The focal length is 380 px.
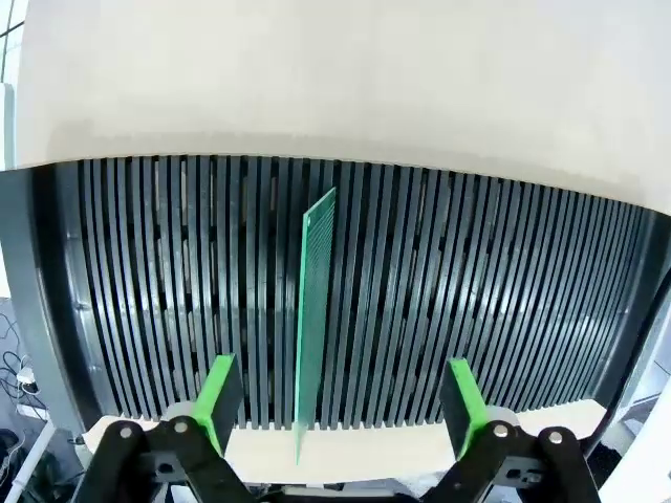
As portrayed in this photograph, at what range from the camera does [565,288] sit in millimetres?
230

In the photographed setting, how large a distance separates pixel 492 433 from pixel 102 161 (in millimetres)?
213

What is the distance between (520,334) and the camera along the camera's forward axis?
0.782 feet

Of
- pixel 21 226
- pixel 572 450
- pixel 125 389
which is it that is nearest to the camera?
pixel 572 450

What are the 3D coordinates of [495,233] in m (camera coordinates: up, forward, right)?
(0.017, 0.210, 0.096)

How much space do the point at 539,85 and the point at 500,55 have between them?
3.5 cm

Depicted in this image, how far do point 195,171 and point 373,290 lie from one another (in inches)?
4.61

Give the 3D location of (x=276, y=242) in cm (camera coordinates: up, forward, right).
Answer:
(1.0, 19.6, -3.1)

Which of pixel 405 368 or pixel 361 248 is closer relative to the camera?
pixel 361 248

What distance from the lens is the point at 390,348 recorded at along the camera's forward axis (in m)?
0.228

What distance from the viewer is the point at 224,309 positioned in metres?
0.205

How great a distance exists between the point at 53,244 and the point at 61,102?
9.0 cm

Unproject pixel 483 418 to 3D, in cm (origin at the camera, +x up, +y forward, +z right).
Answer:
(-4.6, 9.8, 4.4)

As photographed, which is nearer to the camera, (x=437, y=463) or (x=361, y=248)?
(x=361, y=248)

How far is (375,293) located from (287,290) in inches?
1.96

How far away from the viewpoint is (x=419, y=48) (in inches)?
7.49

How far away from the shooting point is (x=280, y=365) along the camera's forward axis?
0.222 m

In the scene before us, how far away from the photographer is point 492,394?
0.253 meters

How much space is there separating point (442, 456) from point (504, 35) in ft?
1.113

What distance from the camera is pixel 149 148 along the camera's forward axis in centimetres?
19.2

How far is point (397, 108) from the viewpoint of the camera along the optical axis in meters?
0.202

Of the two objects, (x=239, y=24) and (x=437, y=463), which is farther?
(x=437, y=463)

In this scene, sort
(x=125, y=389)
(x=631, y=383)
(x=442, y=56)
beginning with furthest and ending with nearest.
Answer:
(x=631, y=383)
(x=125, y=389)
(x=442, y=56)
